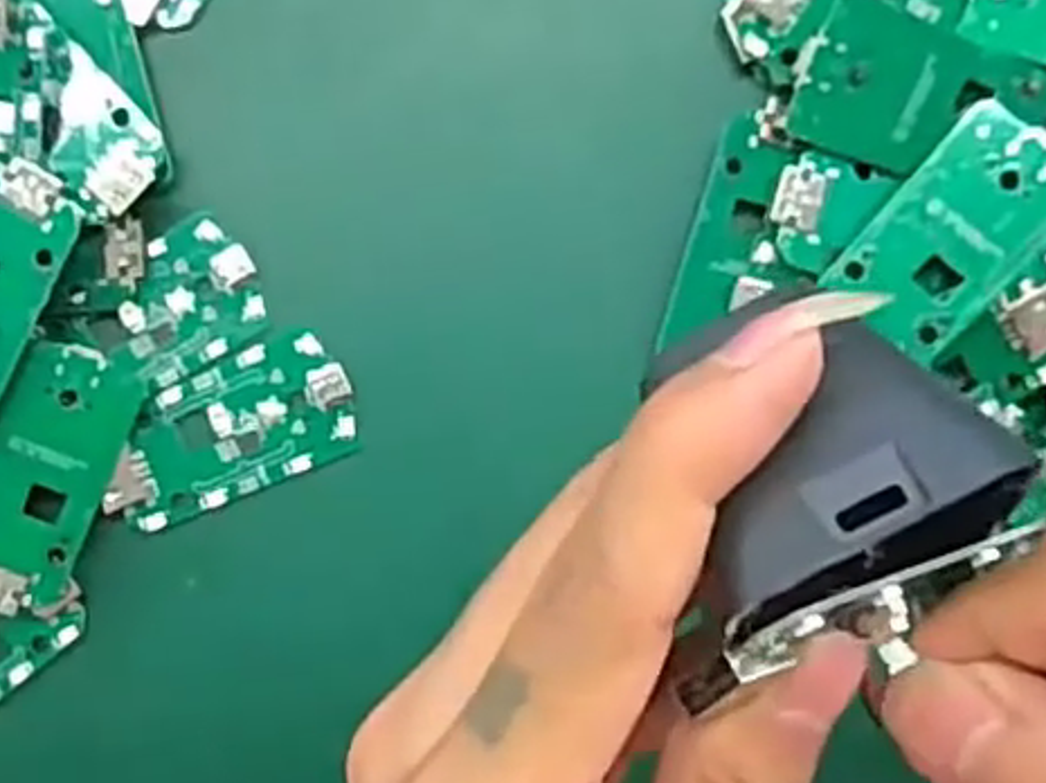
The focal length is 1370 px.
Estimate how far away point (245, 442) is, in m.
0.320
